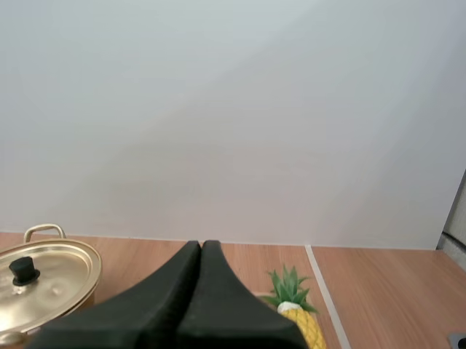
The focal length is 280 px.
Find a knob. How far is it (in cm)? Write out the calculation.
Pixel: (23, 269)
Endpoints: (19, 259), (28, 283)
Span in the image = sqrt((28 - 19)^2 + (283 - 259)^2) = 26 px
Real span ≈ 3.1 cm
Distance from the camera = focal length * real span / span in the image = 280 * 3.1 / 26 = 33.4 cm
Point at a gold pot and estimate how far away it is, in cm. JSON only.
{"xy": [51, 275], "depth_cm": 34.7}
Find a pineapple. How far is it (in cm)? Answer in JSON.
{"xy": [288, 298], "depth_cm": 34.9}
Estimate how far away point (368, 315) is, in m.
0.401
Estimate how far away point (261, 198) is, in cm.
51.7
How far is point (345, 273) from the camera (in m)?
0.483
